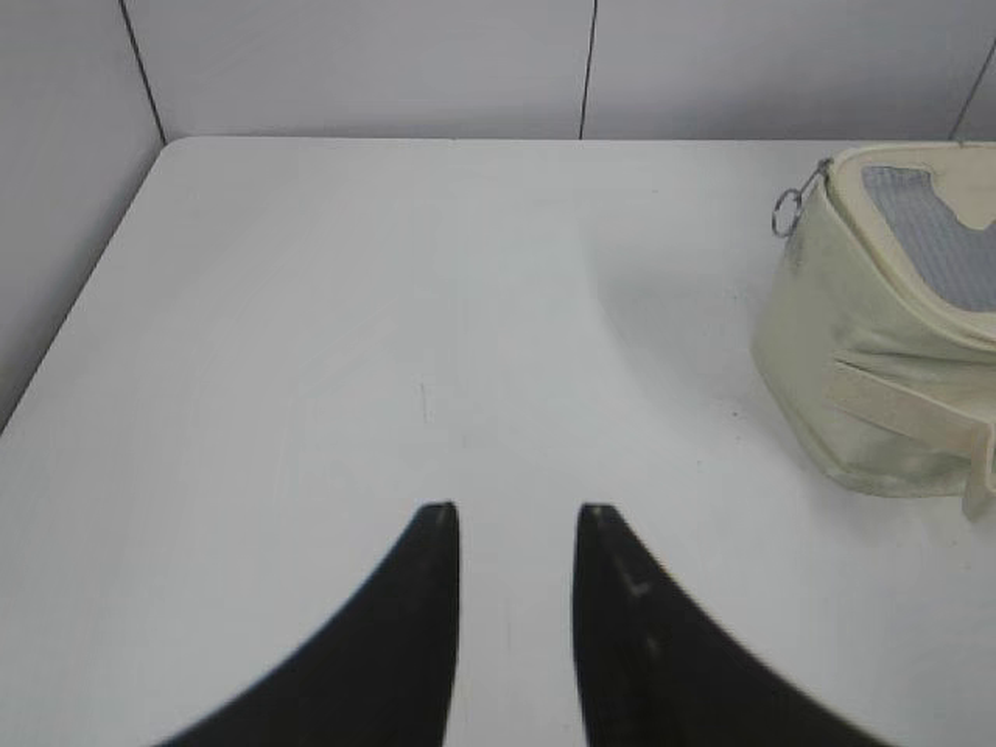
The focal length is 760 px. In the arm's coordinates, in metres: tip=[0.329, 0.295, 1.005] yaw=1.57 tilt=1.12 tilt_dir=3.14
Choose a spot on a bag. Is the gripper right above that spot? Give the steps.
Bag: pixel (872, 389)
Spot straight below the gripper: below the picture
Offset right in the picture ≈ 0.185 m
Offset up in the picture ≈ 0.195 m
Picture right, in the arm's axes = (cos(yaw), sin(yaw)) = (cos(1.57), sin(1.57)) = (0.001, 1.000)
Picture up, in the arm's axes = (-sin(yaw), cos(yaw)) = (-1.000, 0.001)
Move = offset right * picture right + offset up * picture up = 0.185 * (0.001, 1.000) + 0.195 * (-1.000, 0.001) = (-0.195, 0.185) m
Target = tip + move = (0.329, 0.295) + (-0.195, 0.185) = (0.134, 0.480) m
Length of the move = sqrt((-0.195)^2 + 0.185^2) = 0.269 m
Lined up (within 0.02 m)? 0.269 >= 0.02, so no
